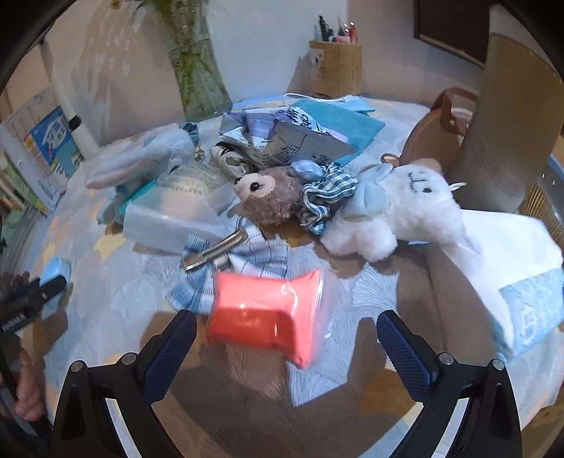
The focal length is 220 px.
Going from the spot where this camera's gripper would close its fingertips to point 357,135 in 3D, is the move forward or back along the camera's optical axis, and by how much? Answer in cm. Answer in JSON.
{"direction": "forward", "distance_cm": 7.4}

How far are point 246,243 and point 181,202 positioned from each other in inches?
2.22

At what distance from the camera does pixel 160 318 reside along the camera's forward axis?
13.0 cm

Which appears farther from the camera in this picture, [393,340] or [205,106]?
[205,106]

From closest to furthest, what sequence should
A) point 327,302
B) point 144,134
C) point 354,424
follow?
point 354,424, point 327,302, point 144,134

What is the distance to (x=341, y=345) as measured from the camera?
112 mm

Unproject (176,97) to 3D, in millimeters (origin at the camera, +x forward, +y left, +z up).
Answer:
(331, 226, 320)

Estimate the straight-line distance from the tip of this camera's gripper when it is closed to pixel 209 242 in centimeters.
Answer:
7.0

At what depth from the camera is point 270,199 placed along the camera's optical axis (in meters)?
0.131

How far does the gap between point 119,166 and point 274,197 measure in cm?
12.6

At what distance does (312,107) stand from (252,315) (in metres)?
0.257

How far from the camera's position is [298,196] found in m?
0.126

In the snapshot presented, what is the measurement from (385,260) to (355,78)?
324 mm

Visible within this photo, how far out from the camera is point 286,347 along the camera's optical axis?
101 mm

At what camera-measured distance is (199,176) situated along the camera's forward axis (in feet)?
0.489

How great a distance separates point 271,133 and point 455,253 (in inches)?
5.57

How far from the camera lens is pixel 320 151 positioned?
5.83 inches

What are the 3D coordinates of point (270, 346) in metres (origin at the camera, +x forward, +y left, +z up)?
(0.103, 0.007, -0.050)

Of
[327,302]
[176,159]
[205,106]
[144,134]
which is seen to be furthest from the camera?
[144,134]

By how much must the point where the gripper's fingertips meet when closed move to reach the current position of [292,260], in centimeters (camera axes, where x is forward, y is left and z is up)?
(1.6, -0.5, 2.9)

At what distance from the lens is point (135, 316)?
131 millimetres

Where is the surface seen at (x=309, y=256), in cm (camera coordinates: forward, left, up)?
(14.6, -1.7, -0.5)

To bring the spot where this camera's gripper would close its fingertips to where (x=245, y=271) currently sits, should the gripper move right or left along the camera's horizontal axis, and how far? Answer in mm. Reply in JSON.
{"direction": "left", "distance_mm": 25}

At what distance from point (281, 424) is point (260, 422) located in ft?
0.038

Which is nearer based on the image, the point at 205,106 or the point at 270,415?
the point at 270,415

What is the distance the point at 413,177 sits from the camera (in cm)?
10.8

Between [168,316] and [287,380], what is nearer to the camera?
[287,380]
